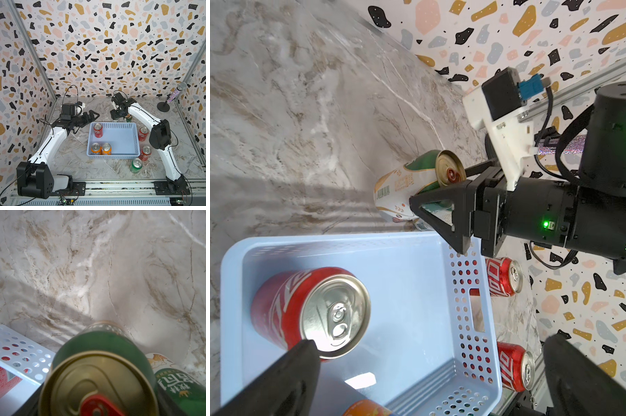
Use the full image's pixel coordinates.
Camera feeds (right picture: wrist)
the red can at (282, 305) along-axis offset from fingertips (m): 0.06
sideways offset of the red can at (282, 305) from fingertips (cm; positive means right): -10
